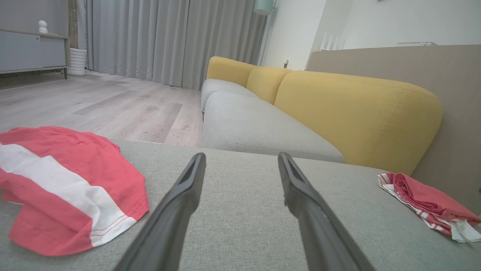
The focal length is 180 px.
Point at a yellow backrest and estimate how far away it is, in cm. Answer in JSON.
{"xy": [373, 115], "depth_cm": 73.1}
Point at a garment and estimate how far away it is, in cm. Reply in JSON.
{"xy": [69, 176], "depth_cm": 21.3}
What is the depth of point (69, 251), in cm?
15.9
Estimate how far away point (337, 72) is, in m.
1.430
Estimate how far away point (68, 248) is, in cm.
16.0
